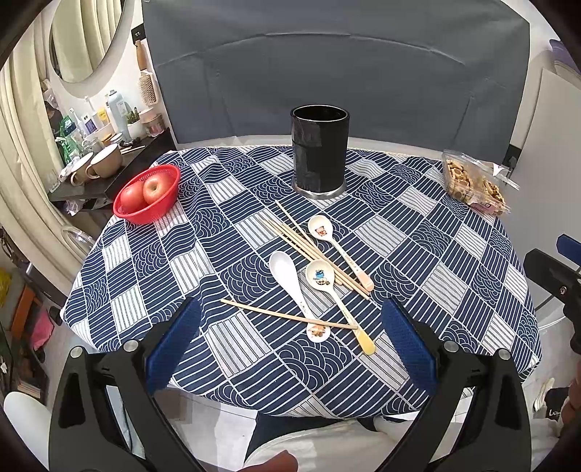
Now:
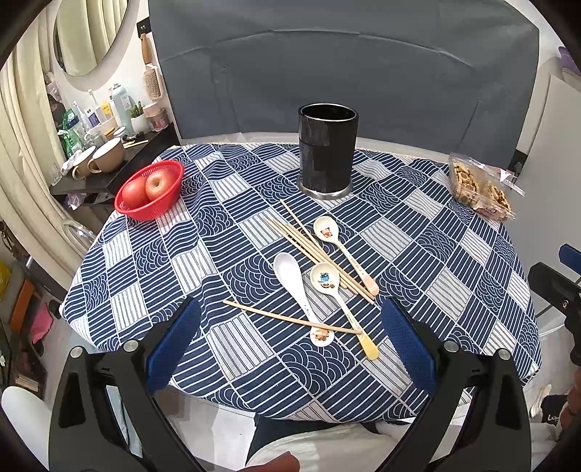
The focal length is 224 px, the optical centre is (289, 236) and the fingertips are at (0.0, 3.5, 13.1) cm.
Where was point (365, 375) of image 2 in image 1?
[362, 370]
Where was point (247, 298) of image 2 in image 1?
[244, 297]
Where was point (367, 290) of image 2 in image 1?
[362, 286]
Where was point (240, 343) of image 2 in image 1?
[238, 341]
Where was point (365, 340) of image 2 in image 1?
[362, 335]
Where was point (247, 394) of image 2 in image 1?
[246, 390]
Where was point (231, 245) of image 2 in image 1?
[228, 246]
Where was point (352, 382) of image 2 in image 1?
[349, 377]
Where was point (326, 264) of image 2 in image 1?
[321, 261]
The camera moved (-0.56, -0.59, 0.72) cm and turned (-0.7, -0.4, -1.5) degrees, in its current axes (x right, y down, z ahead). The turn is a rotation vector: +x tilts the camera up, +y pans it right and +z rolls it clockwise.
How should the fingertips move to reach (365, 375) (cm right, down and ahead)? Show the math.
Match in image 1: (362, 370)
Lens distortion: too large to triangulate
Depth by eye ≈ 22.7 cm
Right of the camera ≈ 9.4 cm
Down from the camera ≈ 17.3 cm
From the fingertips = (right, down, depth) - fingertips = (9.4, 17.3, 22.7) - (0.0, 3.5, 13.1) = (9.4, 13.8, 9.6) cm
Would the fingertips close on that exact spot? no
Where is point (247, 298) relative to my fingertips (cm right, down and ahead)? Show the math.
Match in image 1: (244, 297)
Lens distortion: small
Without the rotation = (244, 297) rotated by (0.7, 0.4, 1.5) degrees = (244, 293)
Disparity in y = 293 - 298 = -5 px, too small to triangulate
Depth by eye ≈ 30.5 cm
Right of the camera ≈ -5.9 cm
Down from the camera ≈ 8.9 cm
From the fingertips = (right, down, depth) - fingertips = (-5.9, 8.9, 30.5) - (0.0, 3.5, 13.1) = (-5.9, 5.4, 17.4) cm
Would the fingertips close on that exact spot? no
